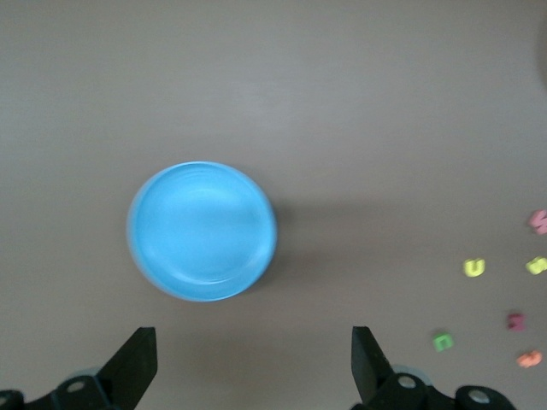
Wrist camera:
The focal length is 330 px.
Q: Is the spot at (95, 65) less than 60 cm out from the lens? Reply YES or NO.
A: YES
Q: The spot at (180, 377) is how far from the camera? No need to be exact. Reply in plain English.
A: The spot at (180, 377) sits 52 cm from the camera.
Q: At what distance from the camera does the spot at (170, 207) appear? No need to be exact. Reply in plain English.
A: From the viewpoint of this photo, the spot at (170, 207) is 46 cm away.
